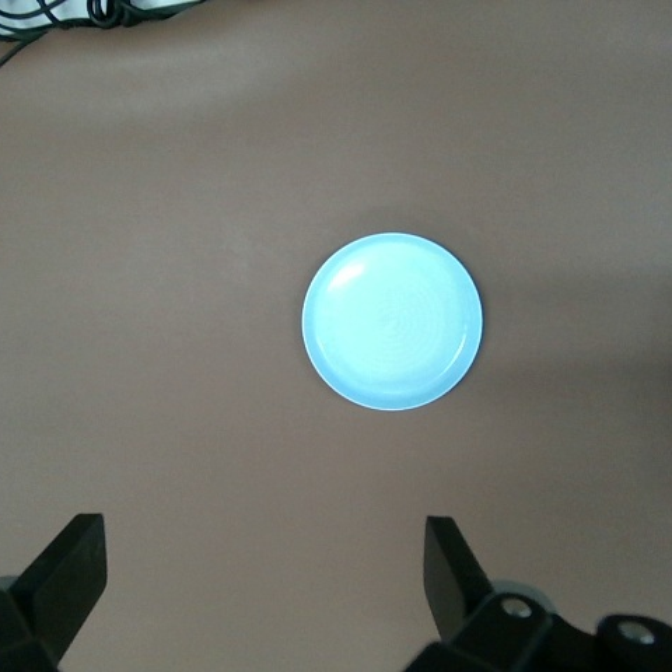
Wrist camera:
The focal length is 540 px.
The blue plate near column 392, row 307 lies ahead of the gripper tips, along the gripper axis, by 41.9 centimeters.
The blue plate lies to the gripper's right.
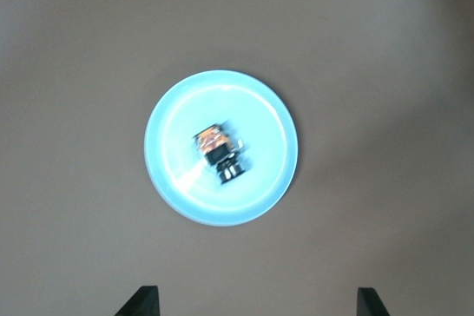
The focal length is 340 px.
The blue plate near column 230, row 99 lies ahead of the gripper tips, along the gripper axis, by 25.5 centimeters.
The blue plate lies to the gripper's left.
